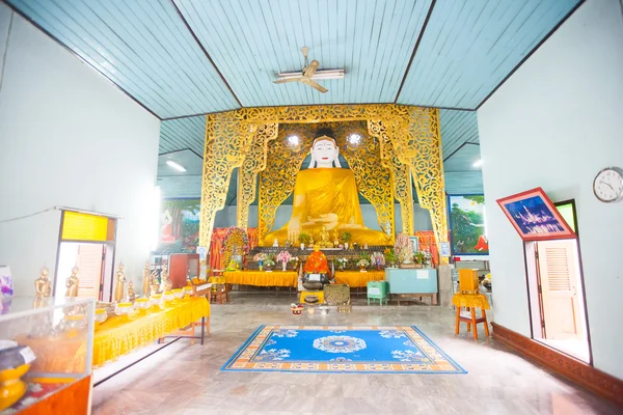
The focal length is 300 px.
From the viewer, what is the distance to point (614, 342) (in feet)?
9.25

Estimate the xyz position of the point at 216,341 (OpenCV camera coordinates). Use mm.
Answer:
(-1497, 2119, 4672)

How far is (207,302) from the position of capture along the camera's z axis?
486 cm

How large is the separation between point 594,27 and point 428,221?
517 inches

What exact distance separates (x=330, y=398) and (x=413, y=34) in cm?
456

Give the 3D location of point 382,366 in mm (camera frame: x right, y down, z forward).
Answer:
(872, 1954, 3635)

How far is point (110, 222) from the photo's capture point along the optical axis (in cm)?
501

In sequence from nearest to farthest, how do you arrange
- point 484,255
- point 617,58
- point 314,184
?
point 617,58 < point 314,184 < point 484,255

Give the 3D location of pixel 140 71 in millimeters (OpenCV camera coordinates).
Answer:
(-2663, -2129, 4621)

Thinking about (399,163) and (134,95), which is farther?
(399,163)

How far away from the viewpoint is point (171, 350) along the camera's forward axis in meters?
4.32

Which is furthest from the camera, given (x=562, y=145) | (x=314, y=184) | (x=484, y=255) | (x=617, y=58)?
(x=484, y=255)

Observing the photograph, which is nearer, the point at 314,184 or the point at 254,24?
the point at 254,24

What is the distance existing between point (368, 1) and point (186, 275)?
5138 mm

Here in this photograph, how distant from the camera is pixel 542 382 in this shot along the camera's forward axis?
3.25 meters

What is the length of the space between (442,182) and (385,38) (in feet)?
12.1

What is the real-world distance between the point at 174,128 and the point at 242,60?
4.30m

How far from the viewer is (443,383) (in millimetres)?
3215

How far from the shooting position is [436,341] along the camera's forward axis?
4.64m

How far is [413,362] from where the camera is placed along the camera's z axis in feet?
12.4

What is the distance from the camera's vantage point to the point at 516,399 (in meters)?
2.86

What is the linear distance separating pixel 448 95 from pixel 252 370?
5.44 meters

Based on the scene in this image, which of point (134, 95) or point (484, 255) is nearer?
point (134, 95)
